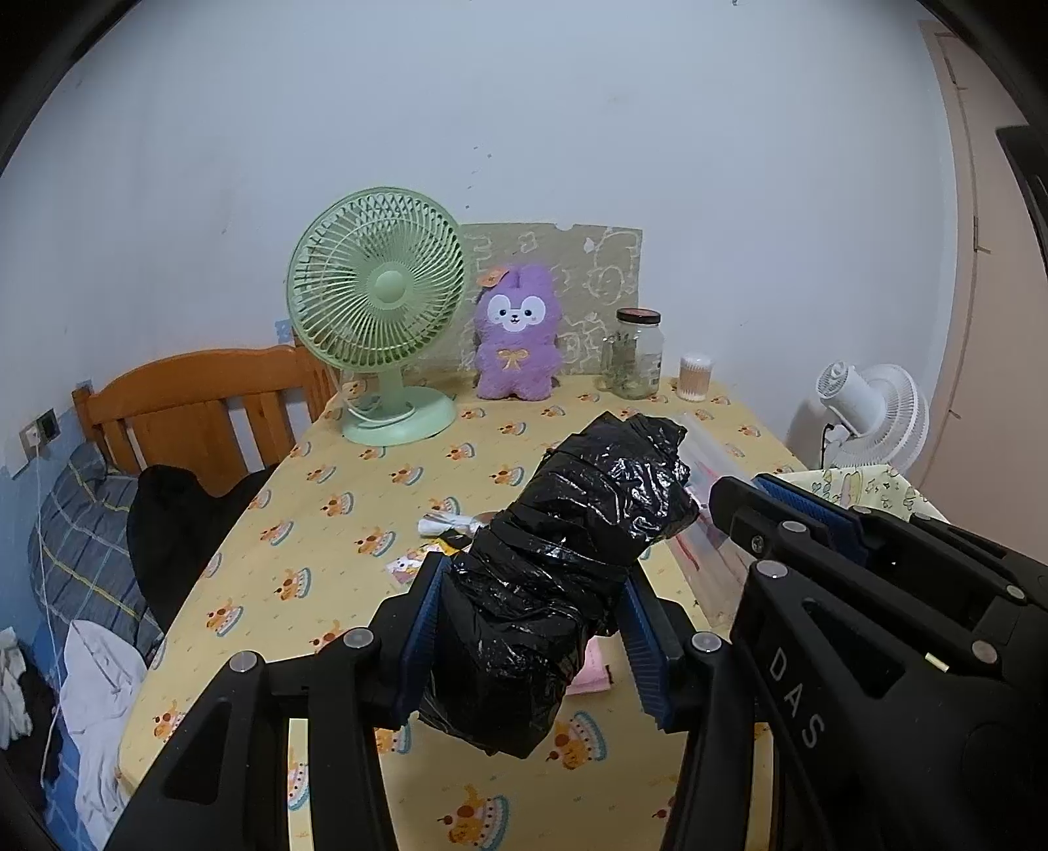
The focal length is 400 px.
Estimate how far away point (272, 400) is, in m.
0.690
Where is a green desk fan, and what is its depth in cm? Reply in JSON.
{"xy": [376, 273], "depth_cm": 37.1}
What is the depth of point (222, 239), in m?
0.527
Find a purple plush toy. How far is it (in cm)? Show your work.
Position in the image: (518, 314)
Edges: (478, 333), (555, 332)
Apparent size = sqrt((555 - 478)**2 + (333 - 332)**2) = 77 px
Actual size ~ 12.3 cm
Depth = focal length * actual size / apparent size = 400 * 12.3 / 77 = 63.9 cm
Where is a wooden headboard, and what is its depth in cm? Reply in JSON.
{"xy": [198, 397], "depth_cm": 65.8}
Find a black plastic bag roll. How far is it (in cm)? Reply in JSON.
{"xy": [536, 586], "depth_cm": 9.9}
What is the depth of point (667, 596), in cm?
29.8
